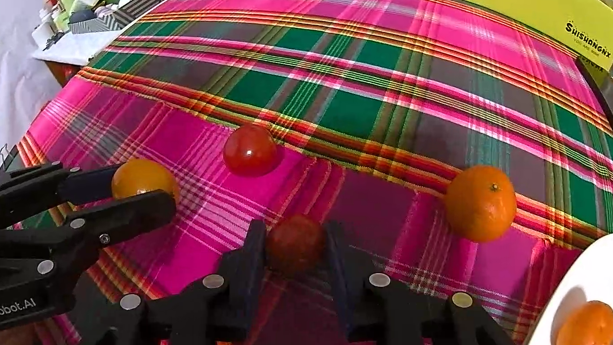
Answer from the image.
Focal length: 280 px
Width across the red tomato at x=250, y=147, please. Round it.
3 cm
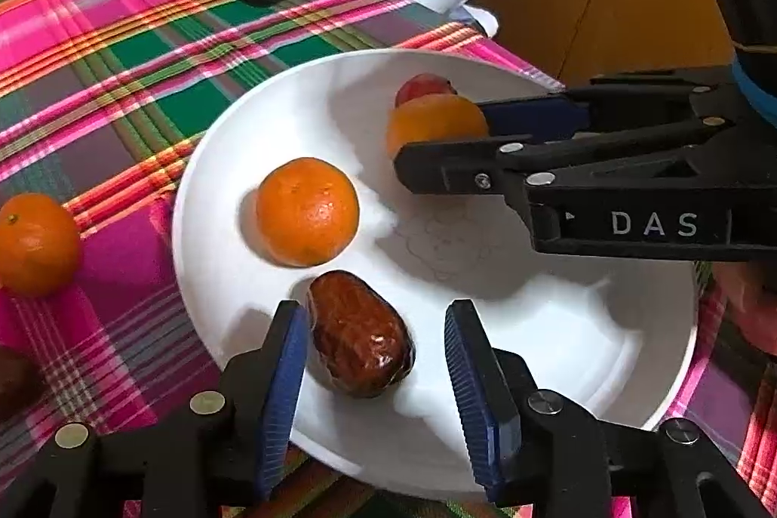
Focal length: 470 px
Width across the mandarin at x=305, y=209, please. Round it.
3 cm
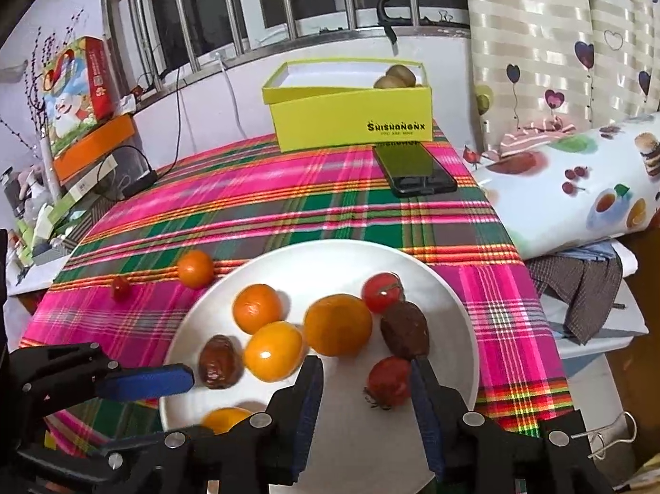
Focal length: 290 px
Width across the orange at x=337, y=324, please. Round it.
4 cm
